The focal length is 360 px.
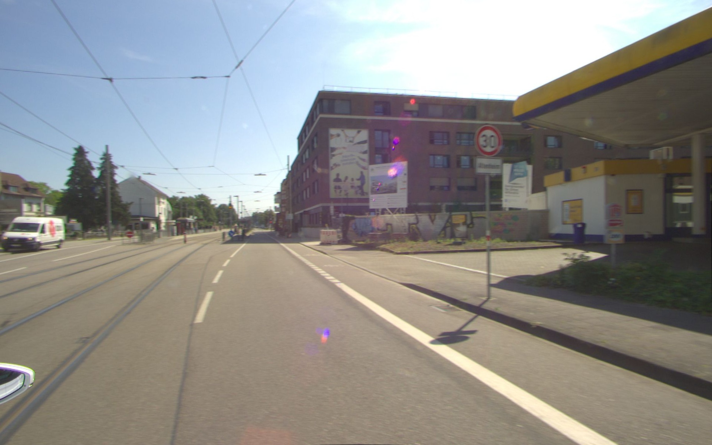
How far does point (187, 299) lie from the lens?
7902mm

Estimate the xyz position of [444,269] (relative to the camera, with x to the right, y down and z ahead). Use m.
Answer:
(3.08, 1.37, 12.79)

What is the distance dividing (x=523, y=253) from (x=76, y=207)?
260 feet

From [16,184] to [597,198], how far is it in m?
93.9

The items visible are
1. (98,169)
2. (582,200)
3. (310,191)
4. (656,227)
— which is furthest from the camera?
(98,169)

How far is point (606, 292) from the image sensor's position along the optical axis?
7.28 meters

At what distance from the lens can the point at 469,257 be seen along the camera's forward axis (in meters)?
15.7

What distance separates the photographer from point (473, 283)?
9.70 m

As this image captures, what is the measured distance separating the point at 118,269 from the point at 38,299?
6.06 metres

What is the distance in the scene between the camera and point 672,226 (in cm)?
1619

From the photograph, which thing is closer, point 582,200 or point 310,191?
point 582,200

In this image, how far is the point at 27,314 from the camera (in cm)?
662

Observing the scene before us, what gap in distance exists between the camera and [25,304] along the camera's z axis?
758cm

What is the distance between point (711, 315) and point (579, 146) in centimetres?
5407

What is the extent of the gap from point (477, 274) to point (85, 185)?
79394 mm

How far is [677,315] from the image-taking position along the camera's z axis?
5782 millimetres

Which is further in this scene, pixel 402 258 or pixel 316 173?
pixel 316 173

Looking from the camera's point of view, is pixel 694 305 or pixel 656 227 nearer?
pixel 694 305

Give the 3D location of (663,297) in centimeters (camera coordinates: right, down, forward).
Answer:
(532, 115, 631)

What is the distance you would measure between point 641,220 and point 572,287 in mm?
11324

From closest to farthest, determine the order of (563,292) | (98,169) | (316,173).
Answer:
1. (563,292)
2. (316,173)
3. (98,169)

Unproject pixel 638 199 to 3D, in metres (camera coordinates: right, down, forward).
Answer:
(12.43, -1.28, 16.06)

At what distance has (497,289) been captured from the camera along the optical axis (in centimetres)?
865
